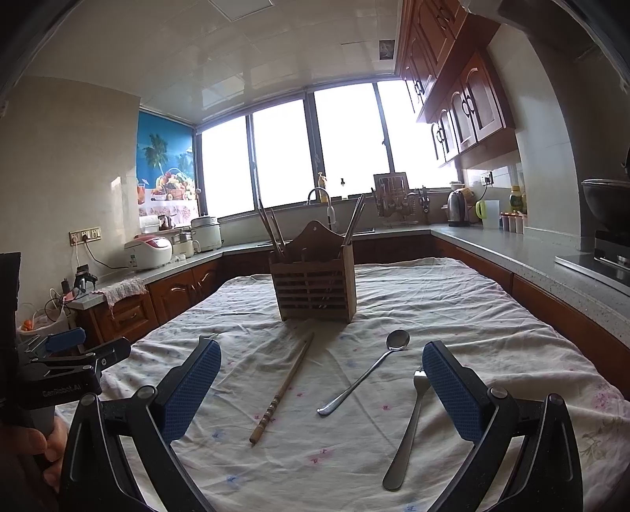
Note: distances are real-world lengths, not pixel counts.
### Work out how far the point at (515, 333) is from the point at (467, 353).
approx 0.096 m

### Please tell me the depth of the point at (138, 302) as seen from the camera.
Roughly 0.930 m from the viewpoint.

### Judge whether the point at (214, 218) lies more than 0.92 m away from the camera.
yes

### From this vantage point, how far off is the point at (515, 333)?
It's about 0.264 m away.

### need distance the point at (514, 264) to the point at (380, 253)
My estimate is 1.007 m.

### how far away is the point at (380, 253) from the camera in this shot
About 1.441 m from the camera.

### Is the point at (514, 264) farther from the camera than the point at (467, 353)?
yes

